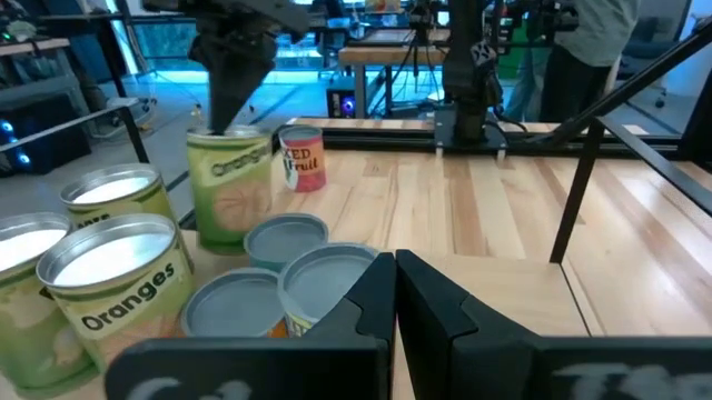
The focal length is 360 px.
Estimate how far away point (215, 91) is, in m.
0.316
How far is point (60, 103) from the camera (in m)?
2.635
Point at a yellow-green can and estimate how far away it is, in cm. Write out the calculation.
Position in the image: (230, 157)
Edge pixels: (193, 190), (270, 190)
Apparent size = 270 − 193 = 77 px
True size ≈ 7.0 cm
Depth = focal length × true size ÷ apparent size = 360 × 7.0 ÷ 77 = 32.7 cm
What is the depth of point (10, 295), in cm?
19.2
